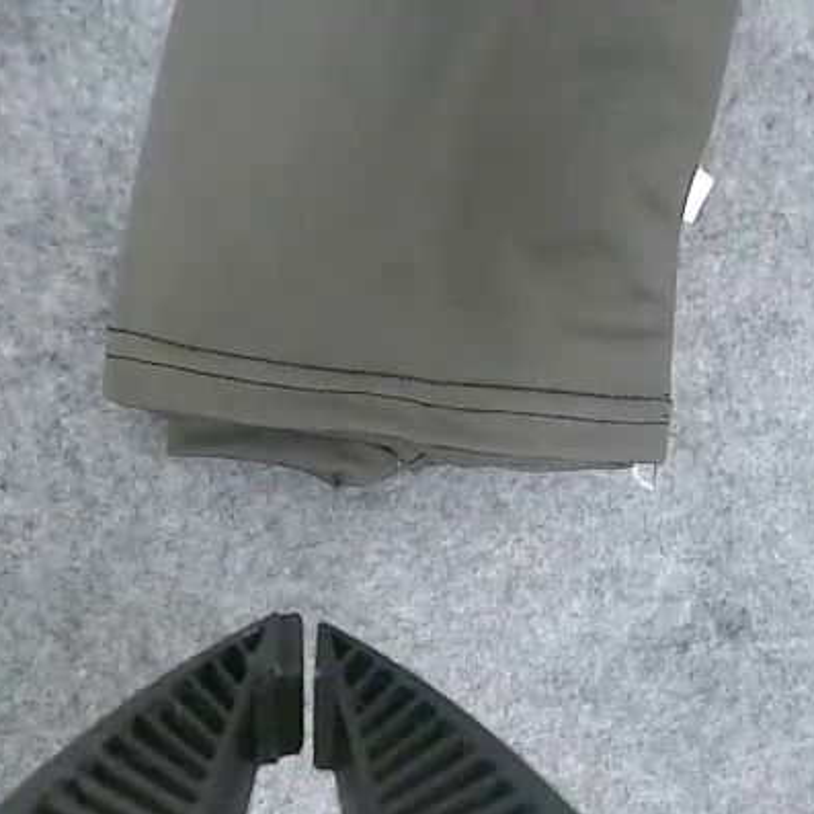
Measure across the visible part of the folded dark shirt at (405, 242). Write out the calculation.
True size: about 14.8 cm
Edges: (126, 242), (677, 242)
Size in pixels = 677 - 126 = 551 px
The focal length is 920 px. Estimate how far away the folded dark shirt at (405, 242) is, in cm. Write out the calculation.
Distance from the camera = focal length * true size / size in pixels = 920 * 14.8 / 551 = 24.7 cm
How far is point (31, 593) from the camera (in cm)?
26.6
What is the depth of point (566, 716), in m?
0.309
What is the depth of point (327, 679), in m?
0.123
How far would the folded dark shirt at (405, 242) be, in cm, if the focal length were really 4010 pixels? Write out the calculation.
Distance from the camera = focal length * true size / size in pixels = 4010 * 14.8 / 551 = 107.7 cm
